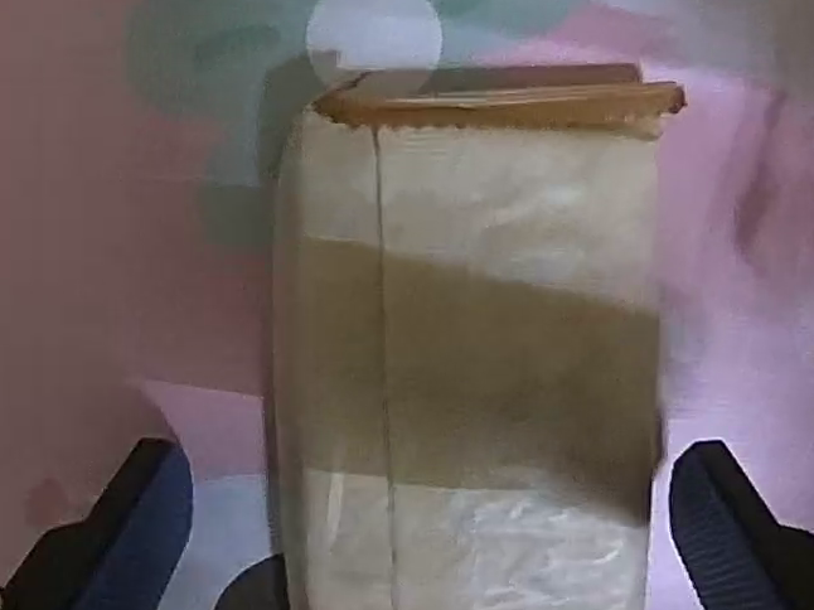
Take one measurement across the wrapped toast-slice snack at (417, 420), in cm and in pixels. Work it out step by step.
Physical span ≈ 5.8 cm
Endpoints: (268, 414), (662, 431)
Span in the image = √((662 − 268)² + (431 − 414)²) = 394 px
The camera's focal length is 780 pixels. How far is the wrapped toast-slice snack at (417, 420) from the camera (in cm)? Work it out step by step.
Depth = focal length × physical span / span in the image = 780 × 5.8 / 394 = 11.5 cm
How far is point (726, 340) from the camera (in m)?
0.119
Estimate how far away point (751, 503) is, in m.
0.092
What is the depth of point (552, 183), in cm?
10.6
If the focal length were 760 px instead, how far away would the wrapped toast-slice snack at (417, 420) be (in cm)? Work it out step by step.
Depth = focal length × physical span / span in the image = 760 × 5.8 / 394 = 11.2 cm
